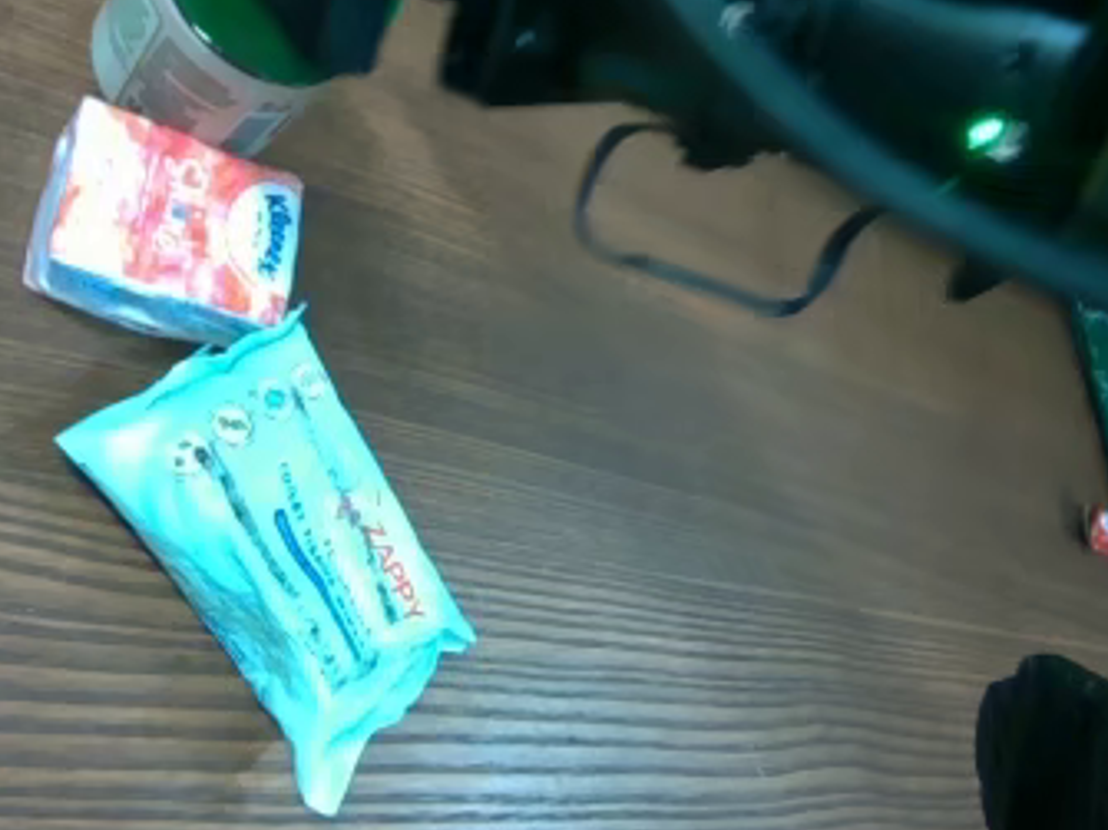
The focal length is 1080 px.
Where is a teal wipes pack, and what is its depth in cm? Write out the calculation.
Pixel: (229, 461)
Edge pixels: (172, 370), (405, 707)
Apparent size = sqrt((405 - 172)^2 + (707 - 370)^2) = 410 px
True size: about 11.7 cm
Distance from the camera = focal length * true size / apparent size = 1080 * 11.7 / 410 = 30.8 cm
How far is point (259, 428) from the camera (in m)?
0.30
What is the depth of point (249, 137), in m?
0.33
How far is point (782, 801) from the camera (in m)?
0.43
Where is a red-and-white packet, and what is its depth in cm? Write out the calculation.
Pixel: (163, 249)
Edge pixels: (44, 188), (289, 280)
Apparent size = sqrt((289 - 44)^2 + (280 - 188)^2) = 262 px
True size: about 7.2 cm
Distance from the camera = focal length * true size / apparent size = 1080 * 7.2 / 262 = 29.7 cm
